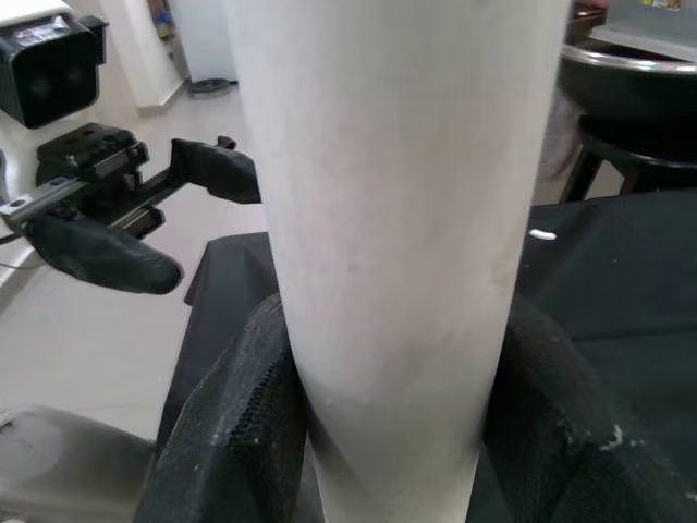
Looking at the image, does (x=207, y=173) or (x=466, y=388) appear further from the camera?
(x=207, y=173)

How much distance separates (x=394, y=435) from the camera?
2.58 inches

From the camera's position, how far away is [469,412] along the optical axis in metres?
0.068

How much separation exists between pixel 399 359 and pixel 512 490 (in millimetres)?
34

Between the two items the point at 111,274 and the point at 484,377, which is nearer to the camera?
the point at 484,377

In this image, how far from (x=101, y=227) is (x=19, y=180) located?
0.049m

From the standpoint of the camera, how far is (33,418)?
0.338 meters

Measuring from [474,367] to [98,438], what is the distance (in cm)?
41.1

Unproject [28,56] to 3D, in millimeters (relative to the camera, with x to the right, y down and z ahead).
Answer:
(-121, -76, 164)

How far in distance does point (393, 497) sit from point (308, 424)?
19mm

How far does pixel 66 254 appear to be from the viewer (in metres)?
0.176

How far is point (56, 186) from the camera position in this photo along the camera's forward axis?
7.48 inches

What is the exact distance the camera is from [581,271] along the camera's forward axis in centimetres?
34.0

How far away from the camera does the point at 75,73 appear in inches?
7.11

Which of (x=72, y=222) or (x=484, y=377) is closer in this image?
(x=484, y=377)

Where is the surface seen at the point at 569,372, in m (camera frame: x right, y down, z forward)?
(0.031, 0.017, 0.063)

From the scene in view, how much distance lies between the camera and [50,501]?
0.322m

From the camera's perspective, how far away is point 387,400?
0.061 m

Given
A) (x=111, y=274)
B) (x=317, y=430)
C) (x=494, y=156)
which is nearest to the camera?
(x=494, y=156)

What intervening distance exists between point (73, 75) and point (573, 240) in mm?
366

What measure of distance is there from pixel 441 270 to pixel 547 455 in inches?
1.23

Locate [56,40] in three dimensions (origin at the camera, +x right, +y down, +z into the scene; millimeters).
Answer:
(-114, -83, 168)

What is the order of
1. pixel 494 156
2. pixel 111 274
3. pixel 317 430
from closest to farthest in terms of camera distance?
pixel 494 156 < pixel 317 430 < pixel 111 274
